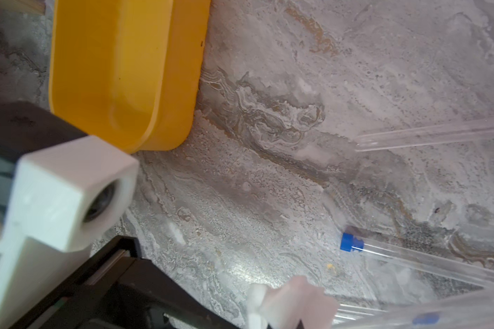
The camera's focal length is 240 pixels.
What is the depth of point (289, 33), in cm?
24.2
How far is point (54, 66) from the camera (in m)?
0.266
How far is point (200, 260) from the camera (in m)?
0.293
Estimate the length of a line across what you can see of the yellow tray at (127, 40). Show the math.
True size ≈ 16.9 cm
Edges: (50, 64), (199, 73)
Size in the image = √((199 - 50)² + (73 - 64)²) = 149 px
